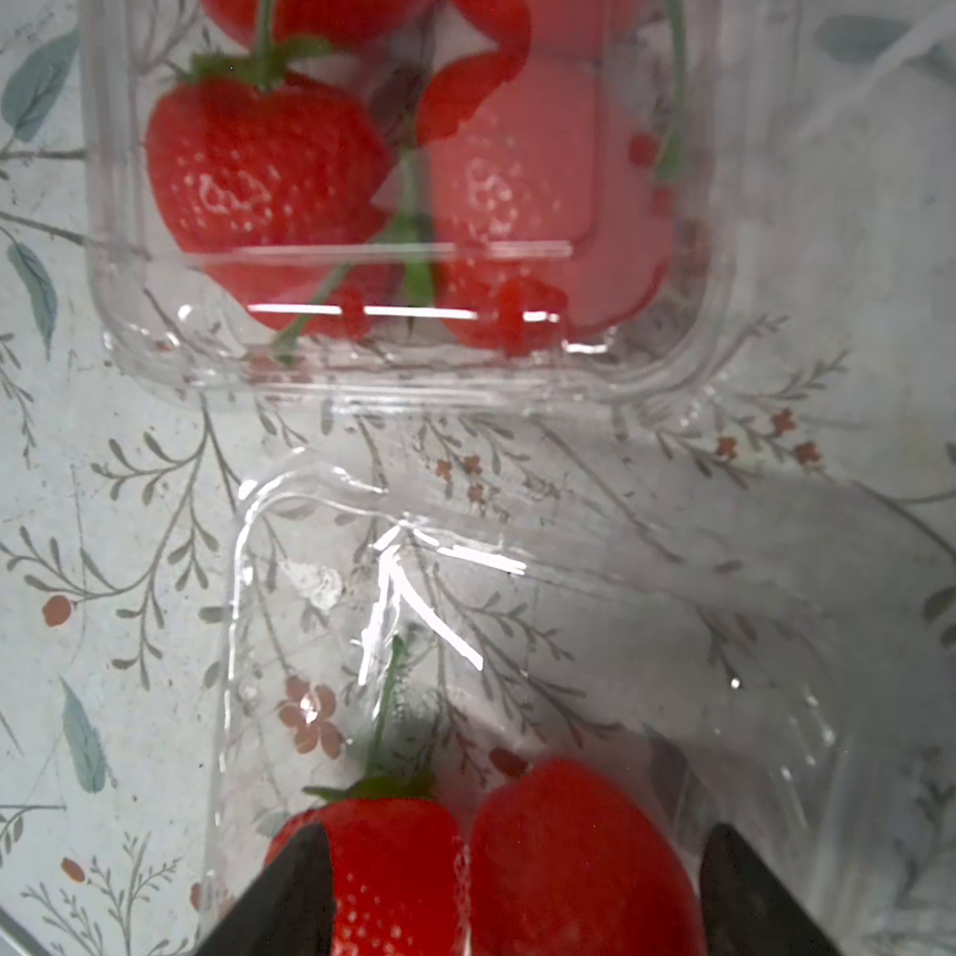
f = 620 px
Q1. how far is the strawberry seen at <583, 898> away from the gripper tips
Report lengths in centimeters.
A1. Approx. 1.1 centimeters

